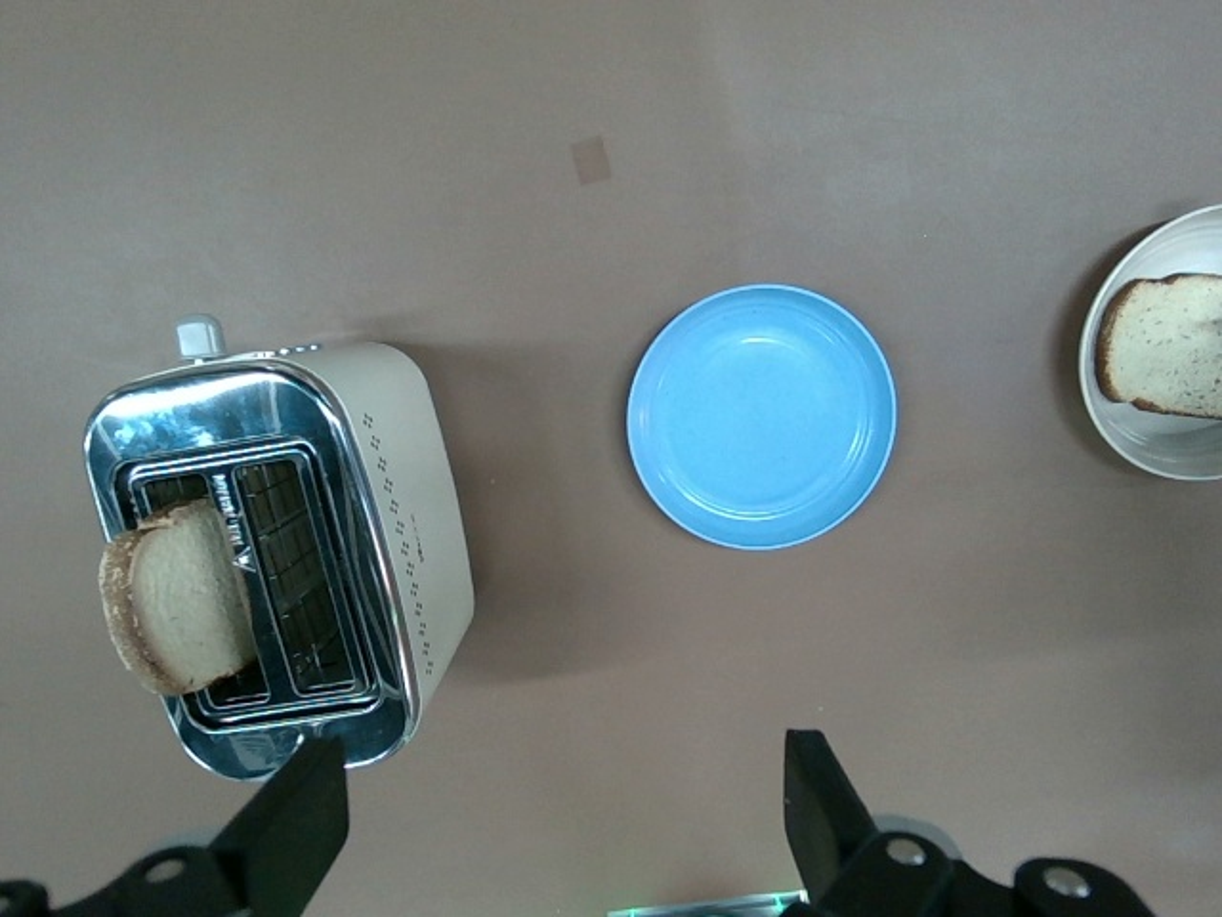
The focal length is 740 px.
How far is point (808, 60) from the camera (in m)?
0.515
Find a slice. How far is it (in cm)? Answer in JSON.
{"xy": [176, 600], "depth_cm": 39.2}
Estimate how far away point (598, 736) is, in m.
0.635
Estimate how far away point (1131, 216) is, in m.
0.532
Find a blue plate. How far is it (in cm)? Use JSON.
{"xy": [760, 402], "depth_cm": 56.0}
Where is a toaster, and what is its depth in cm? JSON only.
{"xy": [312, 444], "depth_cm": 39.5}
